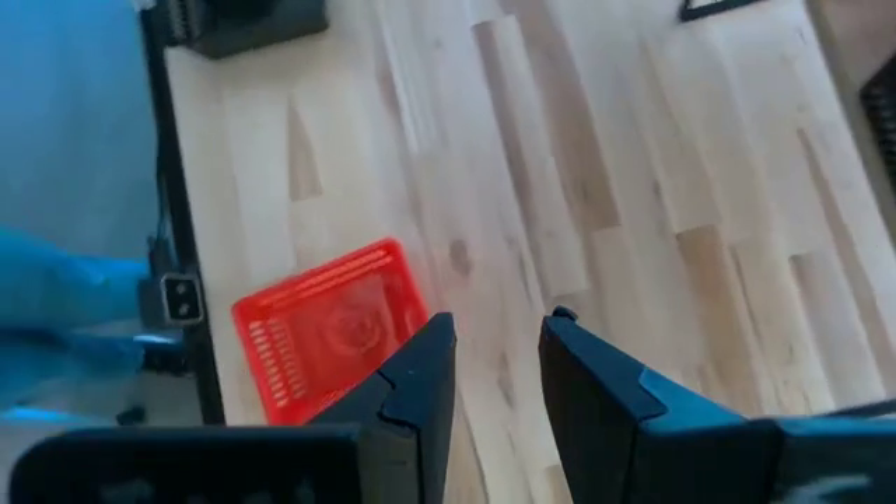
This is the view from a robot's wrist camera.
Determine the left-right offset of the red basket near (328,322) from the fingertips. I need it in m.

Around 0.130 m to the left.

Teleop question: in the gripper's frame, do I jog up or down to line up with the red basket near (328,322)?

Shift down.

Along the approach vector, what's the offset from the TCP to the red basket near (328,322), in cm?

The red basket near (328,322): 27.8 cm.

